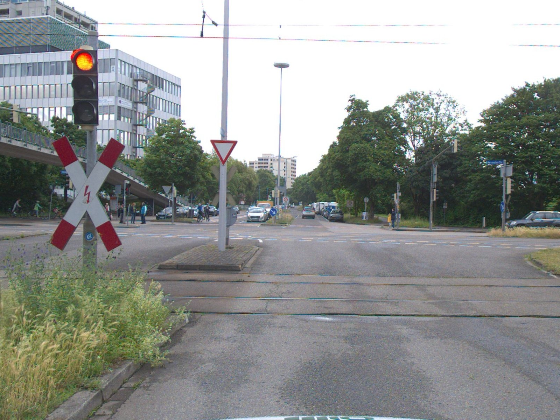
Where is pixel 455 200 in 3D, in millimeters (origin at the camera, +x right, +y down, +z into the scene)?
(20476, -1036, 65319)

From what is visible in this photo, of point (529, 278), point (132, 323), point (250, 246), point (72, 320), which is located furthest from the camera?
point (250, 246)

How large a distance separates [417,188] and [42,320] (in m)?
58.1

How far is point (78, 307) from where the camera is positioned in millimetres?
6133

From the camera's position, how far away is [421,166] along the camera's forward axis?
59994 mm

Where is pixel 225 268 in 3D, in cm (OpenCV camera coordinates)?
(-130, 134, 1366)

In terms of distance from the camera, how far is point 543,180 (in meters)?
50.1

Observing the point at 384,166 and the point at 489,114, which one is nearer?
the point at 489,114

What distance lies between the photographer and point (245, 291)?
10.3 metres

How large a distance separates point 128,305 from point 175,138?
48.7 meters

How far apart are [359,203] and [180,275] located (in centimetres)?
6610

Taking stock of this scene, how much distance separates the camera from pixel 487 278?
13.1m

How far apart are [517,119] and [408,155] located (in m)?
20.4

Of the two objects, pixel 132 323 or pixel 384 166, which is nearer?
pixel 132 323

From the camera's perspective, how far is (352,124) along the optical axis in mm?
67317

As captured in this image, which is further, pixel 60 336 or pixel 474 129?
pixel 474 129

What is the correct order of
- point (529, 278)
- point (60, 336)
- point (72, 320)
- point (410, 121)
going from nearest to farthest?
point (60, 336), point (72, 320), point (529, 278), point (410, 121)

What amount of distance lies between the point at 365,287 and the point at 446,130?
60.5 metres

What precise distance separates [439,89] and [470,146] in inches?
465

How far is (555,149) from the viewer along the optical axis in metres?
49.6

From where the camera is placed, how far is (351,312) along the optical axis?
8.37 m

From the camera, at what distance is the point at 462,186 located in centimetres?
5981

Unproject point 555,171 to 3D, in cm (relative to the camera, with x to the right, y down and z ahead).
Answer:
(2495, -331, 5033)
